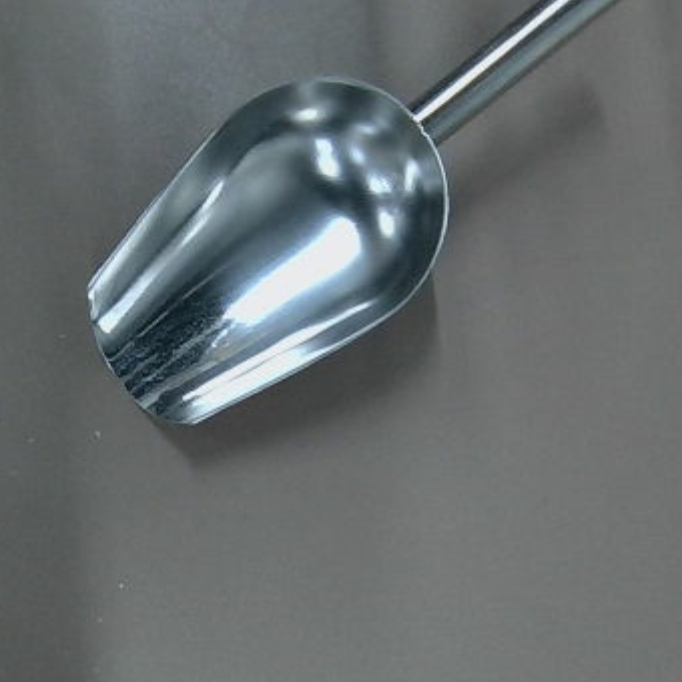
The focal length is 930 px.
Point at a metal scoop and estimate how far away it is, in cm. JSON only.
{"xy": [301, 225], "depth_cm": 35.0}
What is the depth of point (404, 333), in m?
0.379
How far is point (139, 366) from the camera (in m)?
0.367
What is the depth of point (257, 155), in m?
0.350
